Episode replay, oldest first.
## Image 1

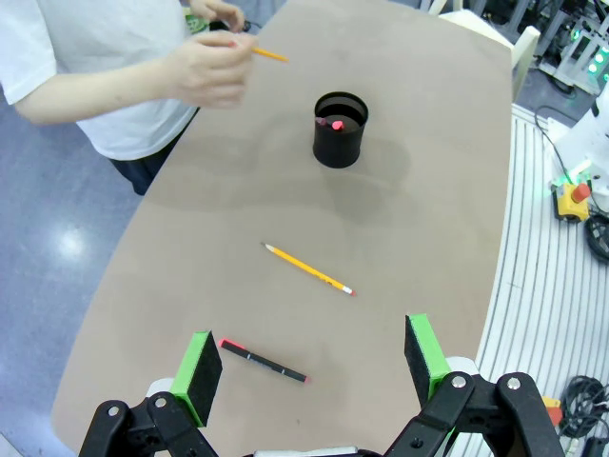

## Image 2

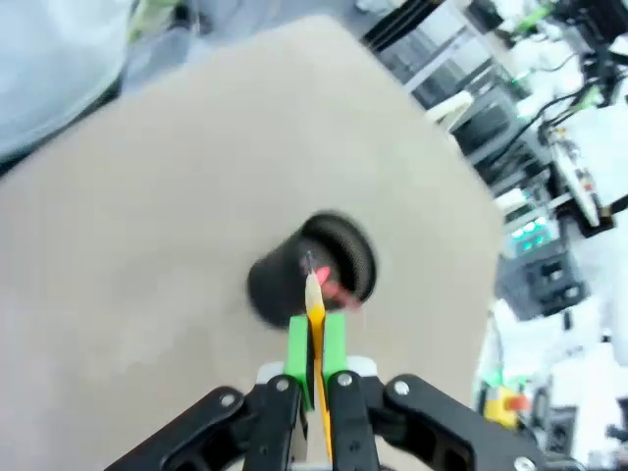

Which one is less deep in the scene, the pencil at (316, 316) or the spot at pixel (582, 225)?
the pencil at (316, 316)

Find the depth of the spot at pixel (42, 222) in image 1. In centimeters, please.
roughly 156.2cm

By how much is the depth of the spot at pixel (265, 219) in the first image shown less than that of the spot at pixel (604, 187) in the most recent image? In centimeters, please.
122.4cm

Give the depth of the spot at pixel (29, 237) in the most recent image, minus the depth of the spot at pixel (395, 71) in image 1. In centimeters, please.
-42.1cm

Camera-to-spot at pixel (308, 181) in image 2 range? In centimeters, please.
roughly 44.2cm

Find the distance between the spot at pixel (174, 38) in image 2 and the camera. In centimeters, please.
roughly 144.3cm

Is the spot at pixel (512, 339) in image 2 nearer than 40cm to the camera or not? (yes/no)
no

